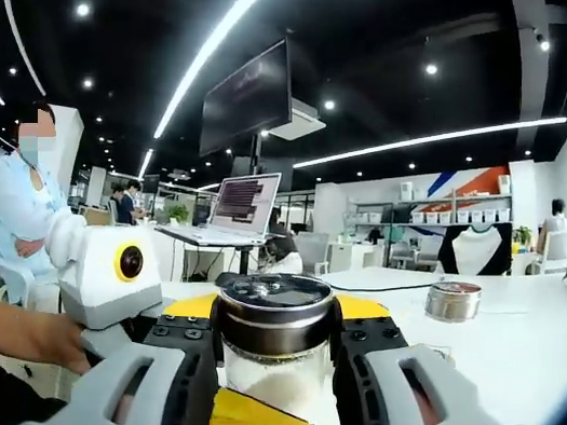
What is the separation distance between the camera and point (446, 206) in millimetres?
4050

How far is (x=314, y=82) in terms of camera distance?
9.233 feet

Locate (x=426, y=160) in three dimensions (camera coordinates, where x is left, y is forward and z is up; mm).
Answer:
(-3463, 4640, 1193)

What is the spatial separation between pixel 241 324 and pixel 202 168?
20.412 feet

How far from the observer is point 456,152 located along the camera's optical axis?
399.4 cm

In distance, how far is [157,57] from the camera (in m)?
2.285

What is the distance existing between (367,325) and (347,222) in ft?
19.388

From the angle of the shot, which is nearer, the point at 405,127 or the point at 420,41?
the point at 420,41

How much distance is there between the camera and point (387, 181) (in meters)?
5.391

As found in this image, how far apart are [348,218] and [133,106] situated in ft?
18.554

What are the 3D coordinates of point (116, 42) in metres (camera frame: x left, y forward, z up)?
(2.296, 1.802, 2.278)

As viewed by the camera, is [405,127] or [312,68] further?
[405,127]

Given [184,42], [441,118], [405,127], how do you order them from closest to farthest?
1. [184,42]
2. [441,118]
3. [405,127]

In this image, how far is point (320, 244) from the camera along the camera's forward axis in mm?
2660

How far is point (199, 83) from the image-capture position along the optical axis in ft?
9.806

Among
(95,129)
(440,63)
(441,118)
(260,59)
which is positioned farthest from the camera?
(95,129)

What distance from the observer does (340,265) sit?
3385 mm

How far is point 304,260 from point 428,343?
8.076 feet

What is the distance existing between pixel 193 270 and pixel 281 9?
2936 millimetres

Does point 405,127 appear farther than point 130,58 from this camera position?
Yes

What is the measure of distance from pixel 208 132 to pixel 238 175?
1169 mm

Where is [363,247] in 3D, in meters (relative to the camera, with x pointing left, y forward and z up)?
(-1.323, 3.603, -0.596)

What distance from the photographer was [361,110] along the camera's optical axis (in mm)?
3316
